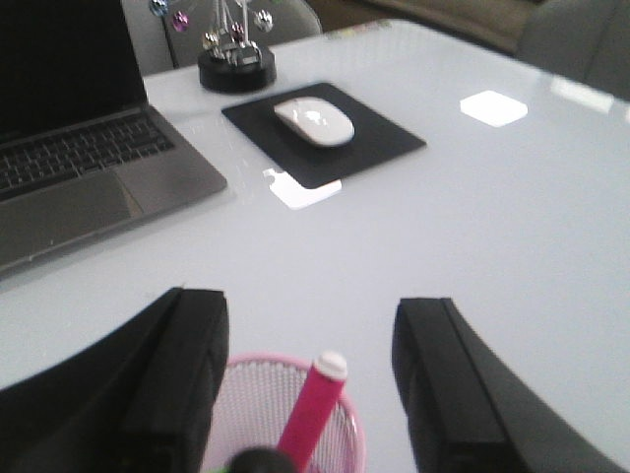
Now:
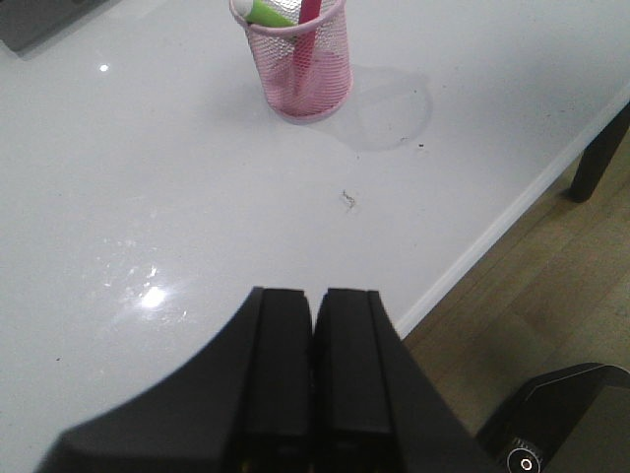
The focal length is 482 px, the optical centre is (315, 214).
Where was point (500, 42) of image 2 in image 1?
out of view
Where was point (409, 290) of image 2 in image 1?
out of view
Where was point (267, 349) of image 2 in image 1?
on the gripper
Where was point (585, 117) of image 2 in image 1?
out of view
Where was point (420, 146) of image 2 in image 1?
out of view
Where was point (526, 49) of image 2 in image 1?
out of view
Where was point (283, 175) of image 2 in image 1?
out of view
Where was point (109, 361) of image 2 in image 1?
out of view
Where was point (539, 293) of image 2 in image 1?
out of view
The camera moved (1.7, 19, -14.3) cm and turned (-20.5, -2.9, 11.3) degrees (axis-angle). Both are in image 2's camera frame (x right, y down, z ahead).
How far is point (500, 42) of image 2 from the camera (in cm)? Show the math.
Same point in image 1: out of view, so can't triangulate
Depth ≈ 42.8 cm
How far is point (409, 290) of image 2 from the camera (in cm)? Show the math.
Same point in image 1: out of view, so can't triangulate
Depth ≈ 33.5 cm
